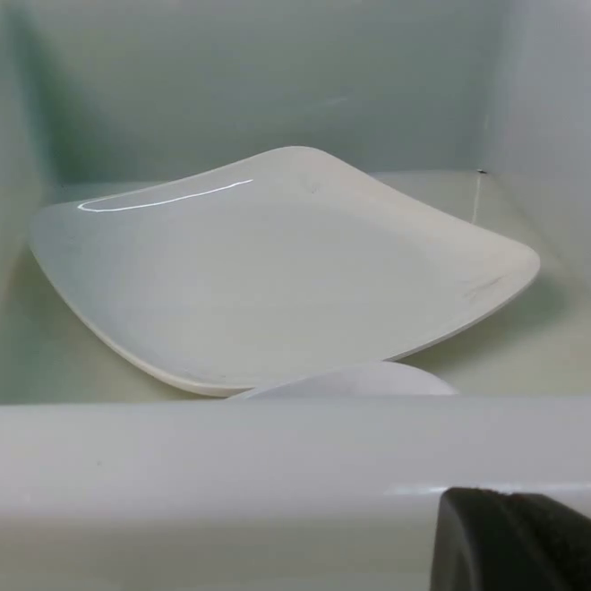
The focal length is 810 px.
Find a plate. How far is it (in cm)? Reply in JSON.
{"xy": [258, 274], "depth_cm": 48.4}
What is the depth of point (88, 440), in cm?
15.1
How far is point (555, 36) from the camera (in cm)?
51.0
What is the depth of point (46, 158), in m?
0.60
